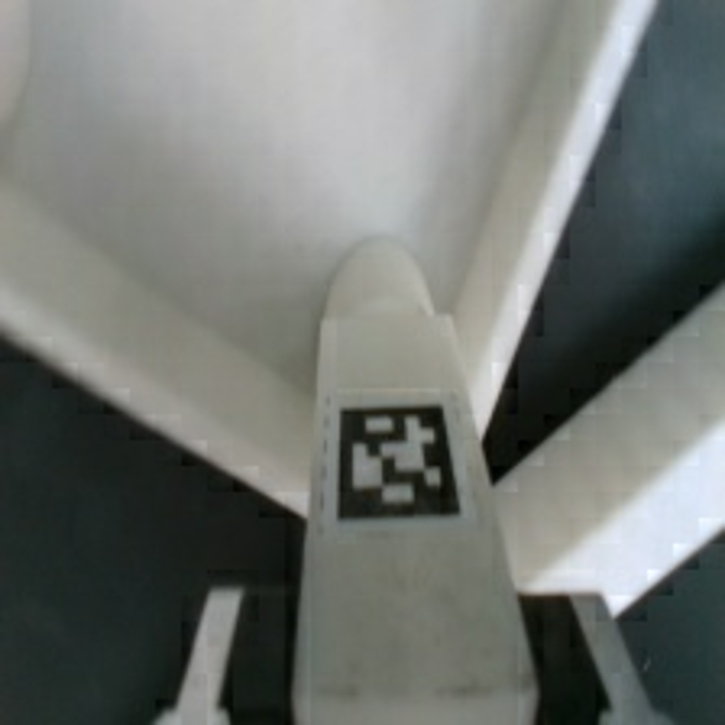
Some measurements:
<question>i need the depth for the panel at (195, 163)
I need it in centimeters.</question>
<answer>Looks like 14.0 cm.</answer>
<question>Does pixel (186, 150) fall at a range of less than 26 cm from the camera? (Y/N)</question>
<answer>Y</answer>
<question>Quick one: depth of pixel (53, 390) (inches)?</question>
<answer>About 6.0 in.</answer>
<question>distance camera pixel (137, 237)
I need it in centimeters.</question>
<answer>Looks like 14.4 cm.</answer>
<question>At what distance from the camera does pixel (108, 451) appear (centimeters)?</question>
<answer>The camera is 15.9 cm from pixel (108, 451).</answer>
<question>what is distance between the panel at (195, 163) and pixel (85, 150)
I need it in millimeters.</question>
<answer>I'd say 29 mm.</answer>
